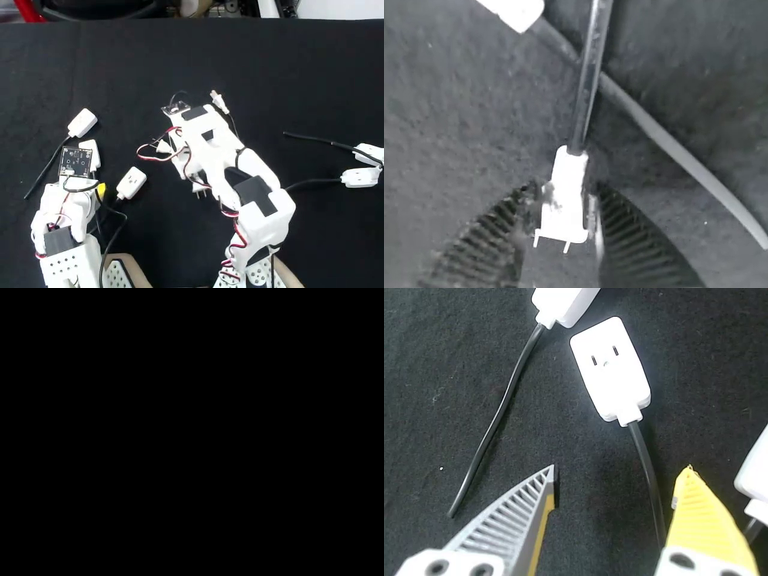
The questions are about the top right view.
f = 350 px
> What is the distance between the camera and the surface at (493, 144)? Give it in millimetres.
Depth: 114 millimetres.
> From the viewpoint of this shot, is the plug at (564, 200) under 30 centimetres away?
yes
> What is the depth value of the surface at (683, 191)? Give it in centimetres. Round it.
13 centimetres from the camera.
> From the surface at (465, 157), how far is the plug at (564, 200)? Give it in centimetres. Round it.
approx 4 centimetres
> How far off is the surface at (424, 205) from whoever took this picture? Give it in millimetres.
I'd say 135 millimetres.
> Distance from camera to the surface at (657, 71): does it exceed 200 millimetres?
no
